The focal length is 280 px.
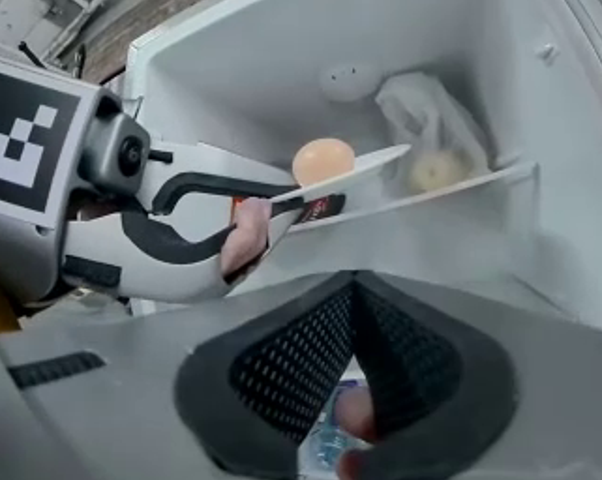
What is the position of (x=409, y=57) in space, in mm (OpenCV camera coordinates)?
(154, -257, 328)

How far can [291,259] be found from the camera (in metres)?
0.565

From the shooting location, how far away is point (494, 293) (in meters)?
0.519

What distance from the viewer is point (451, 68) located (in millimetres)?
347

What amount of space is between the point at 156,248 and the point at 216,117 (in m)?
0.360

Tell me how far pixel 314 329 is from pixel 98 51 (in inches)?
75.75

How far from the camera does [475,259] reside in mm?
528

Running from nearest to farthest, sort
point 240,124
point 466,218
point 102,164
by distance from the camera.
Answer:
1. point 102,164
2. point 240,124
3. point 466,218

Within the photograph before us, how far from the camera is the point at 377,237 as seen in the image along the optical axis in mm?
605

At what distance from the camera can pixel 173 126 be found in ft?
1.093

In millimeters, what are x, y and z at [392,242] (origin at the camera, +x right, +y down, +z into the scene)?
(191, 12, 594)

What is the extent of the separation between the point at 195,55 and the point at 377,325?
1.138ft

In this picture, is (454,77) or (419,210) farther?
(419,210)

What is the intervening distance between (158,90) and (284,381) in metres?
0.354

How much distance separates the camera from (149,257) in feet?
0.346

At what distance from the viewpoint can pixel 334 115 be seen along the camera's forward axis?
511 millimetres

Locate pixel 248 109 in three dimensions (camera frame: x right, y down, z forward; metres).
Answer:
(-0.095, -0.212, 0.446)

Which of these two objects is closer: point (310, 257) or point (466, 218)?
point (466, 218)

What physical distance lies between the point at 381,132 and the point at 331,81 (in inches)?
8.59

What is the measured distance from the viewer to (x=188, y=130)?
0.355 meters

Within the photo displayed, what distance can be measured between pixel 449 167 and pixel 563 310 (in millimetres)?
259

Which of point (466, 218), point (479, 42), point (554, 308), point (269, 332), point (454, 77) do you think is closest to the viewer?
point (269, 332)

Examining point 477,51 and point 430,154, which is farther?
point 430,154
